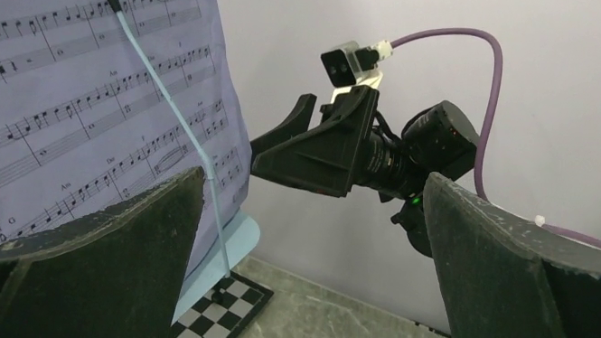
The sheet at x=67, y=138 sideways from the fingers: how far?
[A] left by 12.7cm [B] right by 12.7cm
[A]
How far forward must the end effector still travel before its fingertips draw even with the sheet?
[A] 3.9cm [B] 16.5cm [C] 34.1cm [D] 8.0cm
[A]
